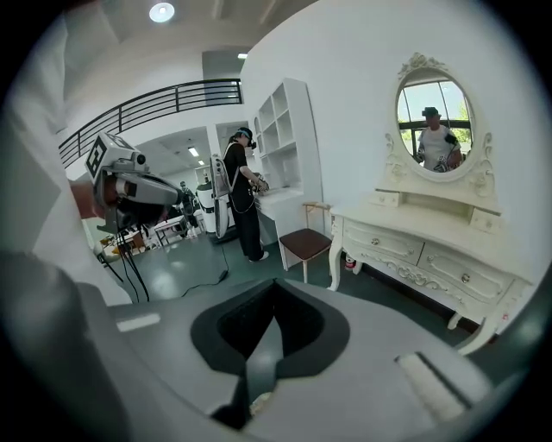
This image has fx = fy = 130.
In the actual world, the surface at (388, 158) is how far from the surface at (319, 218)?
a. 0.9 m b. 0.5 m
a. 0.9 m

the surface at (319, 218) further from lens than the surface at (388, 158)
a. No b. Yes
b. Yes

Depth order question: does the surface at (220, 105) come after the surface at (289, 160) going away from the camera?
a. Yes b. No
a. Yes

